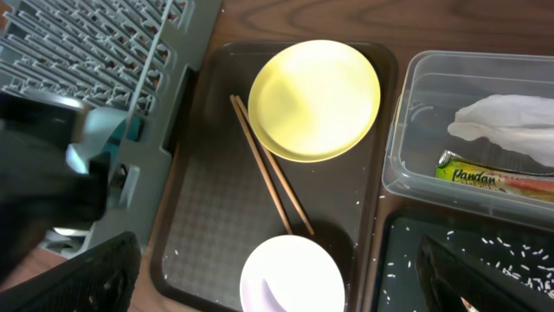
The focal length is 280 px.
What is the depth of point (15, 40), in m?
0.611
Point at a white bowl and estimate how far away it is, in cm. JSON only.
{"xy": [291, 280], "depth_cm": 34.6}
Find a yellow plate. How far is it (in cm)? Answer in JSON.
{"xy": [314, 100], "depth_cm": 41.0}
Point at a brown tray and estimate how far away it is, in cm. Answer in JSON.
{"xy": [222, 220], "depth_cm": 40.7}
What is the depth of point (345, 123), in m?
0.387
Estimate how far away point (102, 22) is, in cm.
56.9
